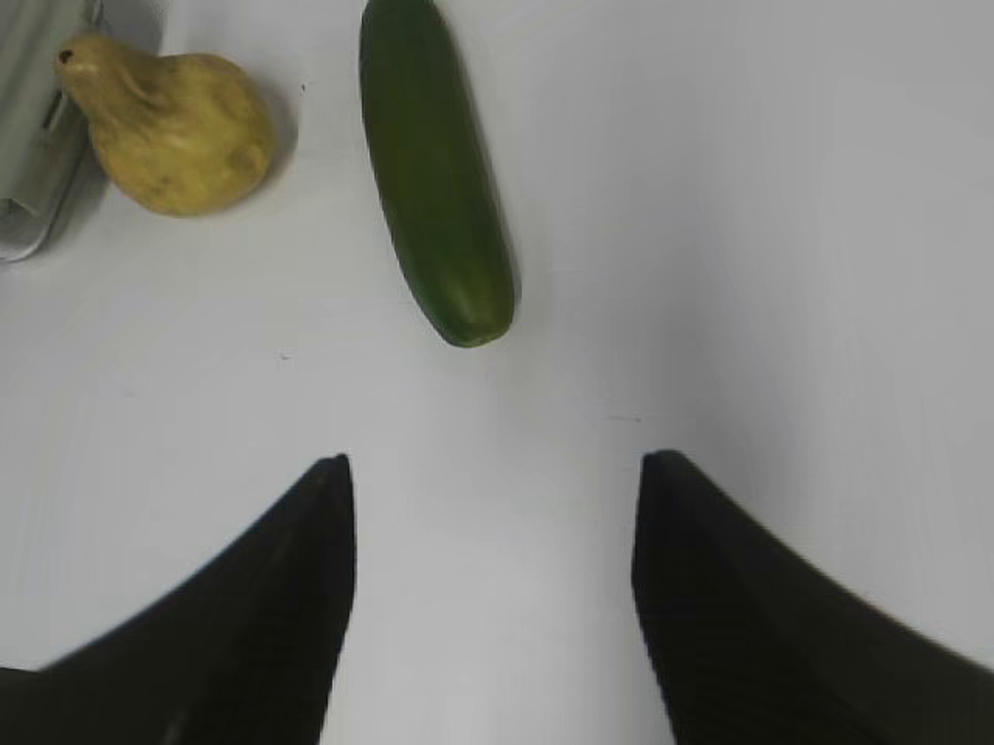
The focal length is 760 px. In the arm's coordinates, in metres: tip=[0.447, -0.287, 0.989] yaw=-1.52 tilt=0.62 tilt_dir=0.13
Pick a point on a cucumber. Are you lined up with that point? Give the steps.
Cucumber: pixel (423, 135)
Spot straight below the gripper: (513, 497)
Offset right in the picture ≈ -0.037 m
Offset up in the picture ≈ 0.155 m
Picture right, in the arm's axes = (cos(yaw), sin(yaw)) = (cos(-1.52), sin(-1.52)) = (0.051, -0.999)
Picture up, in the arm's axes = (-sin(yaw), cos(yaw)) = (0.999, 0.051)
Move = offset right × picture right + offset up × picture up = -0.037 × (0.051, -0.999) + 0.155 × (0.999, 0.051) = (0.153, 0.045) m
New position = tip + move = (0.447, -0.287) + (0.153, 0.045) = (0.600, -0.242) m
Length of the move = √(0.153² + 0.045²) = 0.159 m
Lined up (within 0.02 m)? 0.159 ≥ 0.02, so no
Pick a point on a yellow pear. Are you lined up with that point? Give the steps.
Yellow pear: pixel (180, 124)
Spot straight below the gripper: (513, 497)
Offset right in the picture ≈ -0.133 m
Offset up in the picture ≈ 0.152 m
Picture right, in the arm's axes = (cos(yaw), sin(yaw)) = (cos(-1.52), sin(-1.52)) = (0.051, -0.999)
Picture up, in the arm's axes = (-sin(yaw), cos(yaw)) = (0.999, 0.051)
Move = offset right × picture right + offset up × picture up = -0.133 × (0.051, -0.999) + 0.152 × (0.999, 0.051) = (0.145, 0.141) m
New position = tip + move = (0.447, -0.287) + (0.145, 0.141) = (0.592, -0.146) m
Length of the move = √(0.145² + 0.141²) = 0.202 m
Lined up (within 0.02 m)? 0.202 ≥ 0.02, so no
